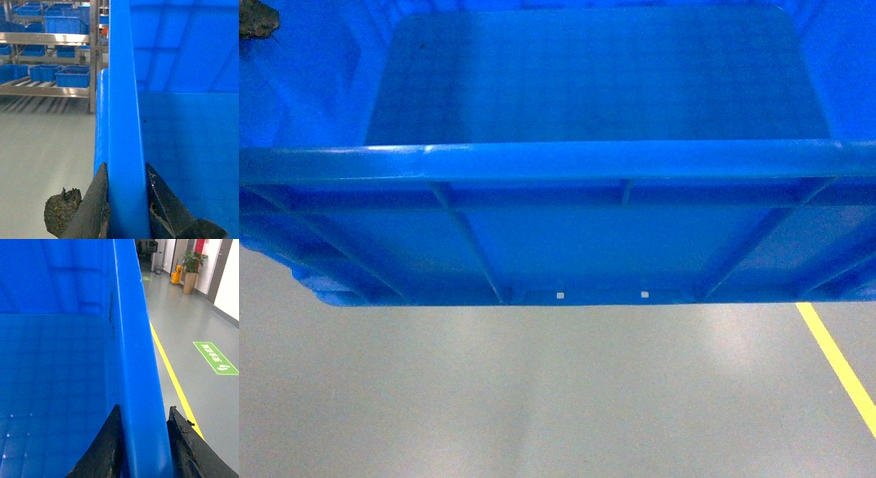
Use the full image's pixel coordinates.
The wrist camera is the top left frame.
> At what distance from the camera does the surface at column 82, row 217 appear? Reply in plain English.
The camera sees the surface at column 82, row 217 at a depth of 6.8 cm.
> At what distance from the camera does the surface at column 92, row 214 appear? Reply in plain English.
The camera sees the surface at column 92, row 214 at a depth of 6.9 cm.
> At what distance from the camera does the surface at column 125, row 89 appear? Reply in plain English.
The camera sees the surface at column 125, row 89 at a depth of 11.3 cm.
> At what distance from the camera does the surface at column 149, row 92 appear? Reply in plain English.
The camera sees the surface at column 149, row 92 at a depth of 31.4 cm.
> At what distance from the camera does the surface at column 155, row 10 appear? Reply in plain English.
The camera sees the surface at column 155, row 10 at a depth of 21.3 cm.
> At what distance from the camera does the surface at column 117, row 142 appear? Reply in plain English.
The camera sees the surface at column 117, row 142 at a depth of 9.8 cm.
